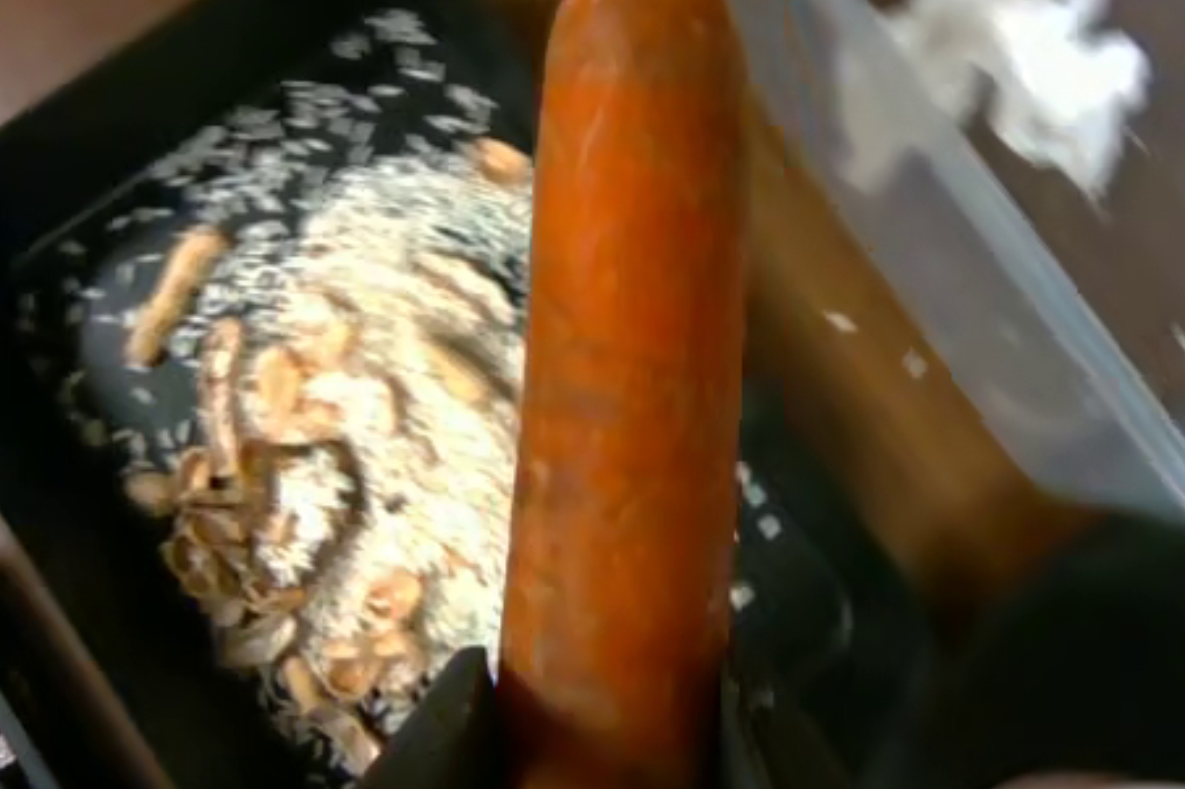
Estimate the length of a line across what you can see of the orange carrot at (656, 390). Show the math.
Real size: about 2.2 cm
Endpoints: (526, 384), (740, 395)
Size in the image = sqrt((740 - 526)^2 + (395 - 384)^2) = 214 px
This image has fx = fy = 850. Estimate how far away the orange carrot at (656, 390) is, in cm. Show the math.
Distance from the camera = focal length * real size / size in the image = 850 * 2.2 / 214 = 8.7 cm
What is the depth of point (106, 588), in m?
0.24
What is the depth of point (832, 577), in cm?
26.3
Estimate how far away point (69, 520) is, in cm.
24.7
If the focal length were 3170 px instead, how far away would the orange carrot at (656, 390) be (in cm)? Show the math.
Distance from the camera = focal length * real size / size in the image = 3170 * 2.2 / 214 = 32.6 cm
